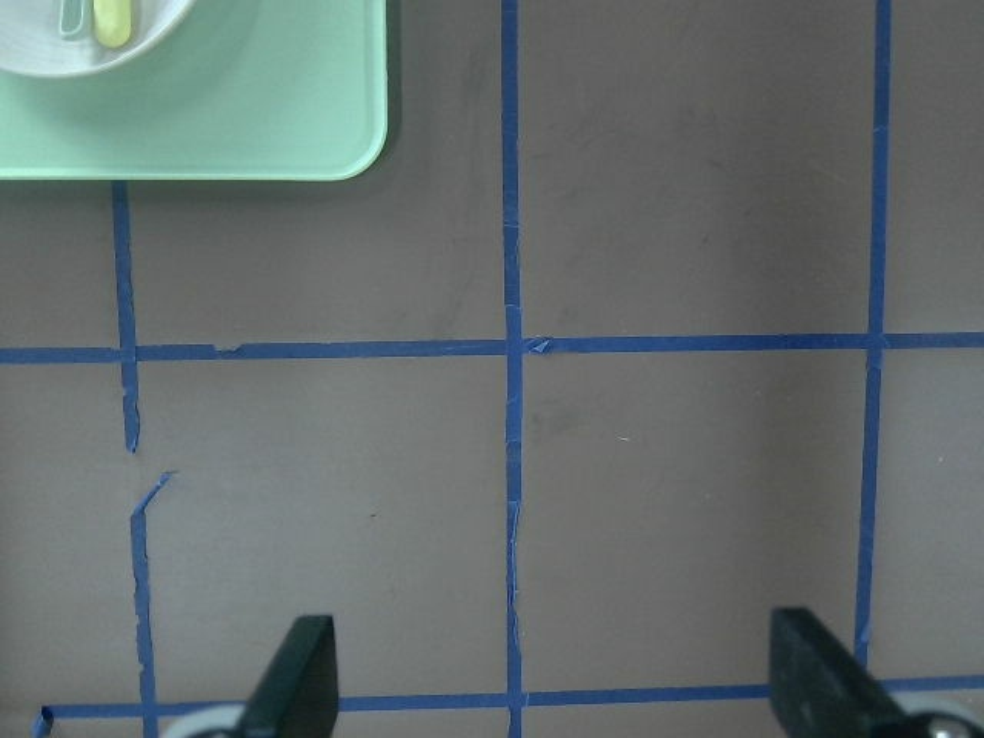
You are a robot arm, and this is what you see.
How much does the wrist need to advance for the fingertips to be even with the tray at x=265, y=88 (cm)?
Estimated 29.9 centimetres.
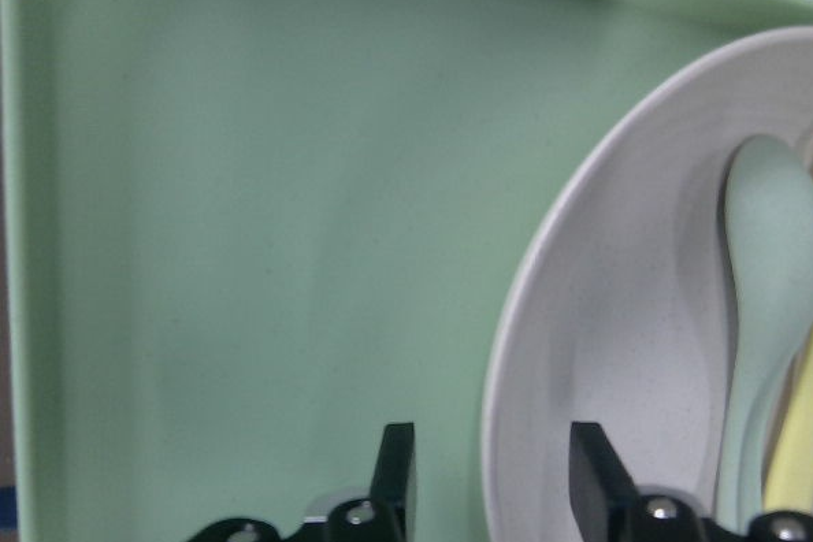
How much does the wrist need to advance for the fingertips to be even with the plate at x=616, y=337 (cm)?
Estimated 3.5 centimetres.
